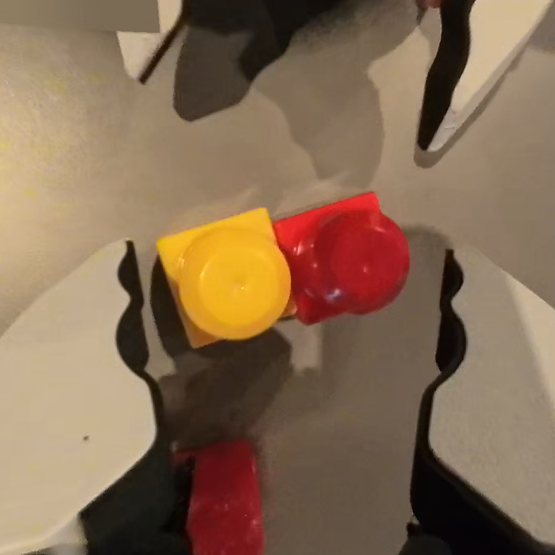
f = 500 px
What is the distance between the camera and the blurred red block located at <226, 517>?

Around 5.7 in.

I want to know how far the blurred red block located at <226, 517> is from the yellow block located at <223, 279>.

My estimate is 2.9 in.

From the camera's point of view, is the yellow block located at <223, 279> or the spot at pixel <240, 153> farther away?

It's the spot at pixel <240, 153>.

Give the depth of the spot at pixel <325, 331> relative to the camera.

I'd estimate 7.3 in.

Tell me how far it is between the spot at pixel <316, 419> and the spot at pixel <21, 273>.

Close to 4.5 in.

